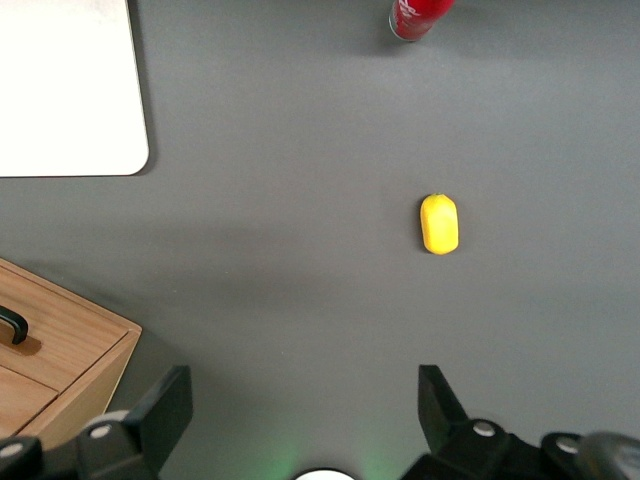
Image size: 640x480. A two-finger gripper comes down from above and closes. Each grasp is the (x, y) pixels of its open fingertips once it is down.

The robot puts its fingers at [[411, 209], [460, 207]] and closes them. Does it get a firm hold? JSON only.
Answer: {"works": true}

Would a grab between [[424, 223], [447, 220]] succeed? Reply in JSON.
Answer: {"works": false, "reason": "too_narrow"}

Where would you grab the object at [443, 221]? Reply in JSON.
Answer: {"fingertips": [[412, 224], [459, 219]]}

